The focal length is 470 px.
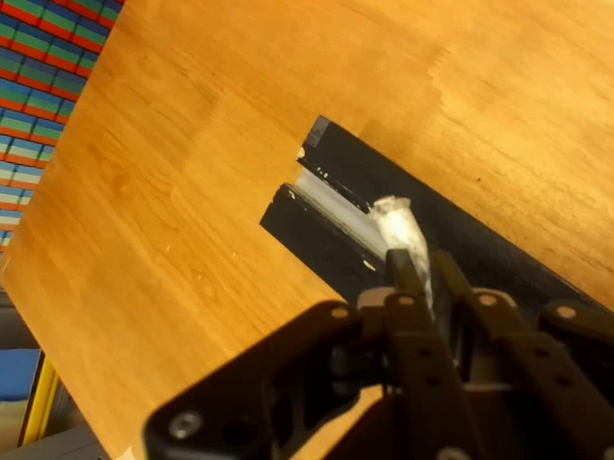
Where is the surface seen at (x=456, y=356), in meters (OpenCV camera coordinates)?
(0.042, 0.036, 0.130)

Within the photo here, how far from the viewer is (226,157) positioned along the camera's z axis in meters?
0.354

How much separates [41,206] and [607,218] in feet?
1.560

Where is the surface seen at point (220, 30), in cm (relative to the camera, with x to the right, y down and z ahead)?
(-6.5, -15.2, 36.2)

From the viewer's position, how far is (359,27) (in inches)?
11.80

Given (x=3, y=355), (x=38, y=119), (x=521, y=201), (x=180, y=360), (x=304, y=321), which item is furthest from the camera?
(x=3, y=355)

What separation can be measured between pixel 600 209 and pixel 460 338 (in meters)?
0.144

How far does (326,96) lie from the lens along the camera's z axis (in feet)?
1.018

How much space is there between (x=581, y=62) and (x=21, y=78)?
2.298ft

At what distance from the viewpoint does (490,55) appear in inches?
10.03

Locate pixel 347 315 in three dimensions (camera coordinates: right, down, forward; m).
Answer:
(0.010, 0.022, 0.118)

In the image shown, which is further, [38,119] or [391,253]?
[38,119]

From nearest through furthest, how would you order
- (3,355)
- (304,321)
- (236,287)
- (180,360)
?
1. (304,321)
2. (236,287)
3. (180,360)
4. (3,355)

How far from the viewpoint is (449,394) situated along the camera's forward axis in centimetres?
8.3

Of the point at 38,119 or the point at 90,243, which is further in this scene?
the point at 38,119

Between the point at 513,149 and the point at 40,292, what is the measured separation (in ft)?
1.447

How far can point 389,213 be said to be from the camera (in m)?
0.164

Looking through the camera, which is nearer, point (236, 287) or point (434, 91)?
point (434, 91)

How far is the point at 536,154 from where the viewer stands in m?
0.240

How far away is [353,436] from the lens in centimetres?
8.4

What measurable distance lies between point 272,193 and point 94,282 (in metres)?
0.204

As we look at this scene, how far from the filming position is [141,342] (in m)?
0.393

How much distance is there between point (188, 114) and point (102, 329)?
202 mm
